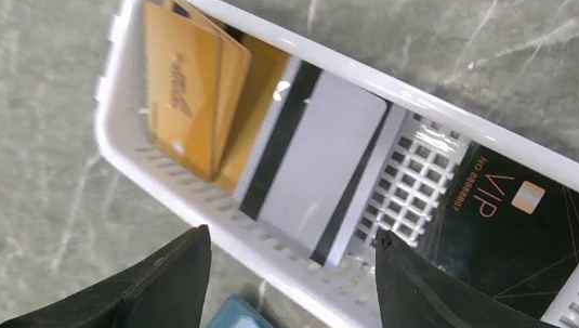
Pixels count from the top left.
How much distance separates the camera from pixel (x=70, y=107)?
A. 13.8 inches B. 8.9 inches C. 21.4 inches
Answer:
A. 13.8 inches
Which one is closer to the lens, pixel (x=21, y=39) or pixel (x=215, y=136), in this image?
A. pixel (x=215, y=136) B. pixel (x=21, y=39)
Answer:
A. pixel (x=215, y=136)
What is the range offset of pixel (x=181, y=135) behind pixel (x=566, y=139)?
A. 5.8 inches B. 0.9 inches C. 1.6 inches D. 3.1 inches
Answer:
D. 3.1 inches
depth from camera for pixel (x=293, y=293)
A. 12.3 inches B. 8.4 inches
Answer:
B. 8.4 inches
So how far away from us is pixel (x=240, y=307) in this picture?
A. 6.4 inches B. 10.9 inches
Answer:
B. 10.9 inches
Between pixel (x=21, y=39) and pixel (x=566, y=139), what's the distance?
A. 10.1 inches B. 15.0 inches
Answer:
B. 15.0 inches
